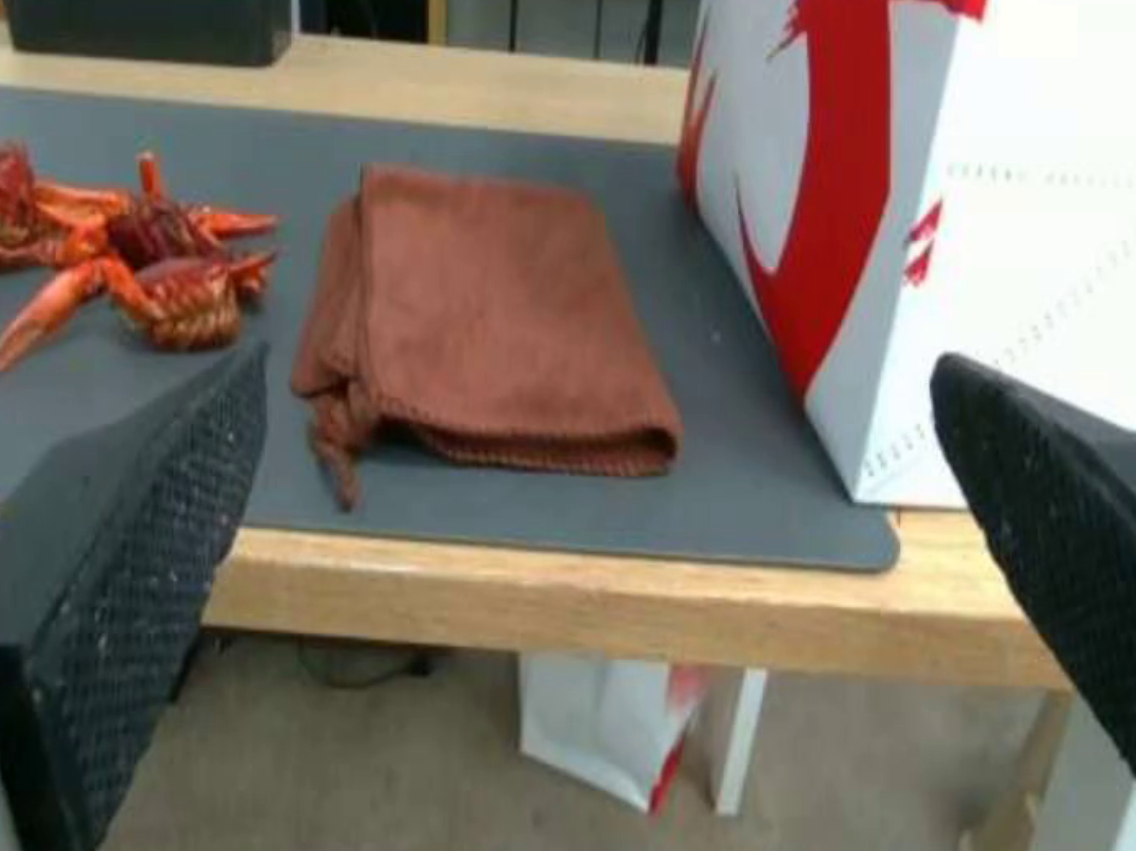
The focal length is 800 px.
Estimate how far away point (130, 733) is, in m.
0.086
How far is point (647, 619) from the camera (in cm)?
25.0
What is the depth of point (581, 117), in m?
0.657
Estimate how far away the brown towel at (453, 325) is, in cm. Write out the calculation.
Physical size ≈ 14.4 cm
Opposite edges: (300, 342), (632, 307)
Apparent size = √((632 − 300)² + (342 − 307)²) = 334 px
Depth = focal length × physical size / apparent size = 800 × 14.4 / 334 = 34.5 cm
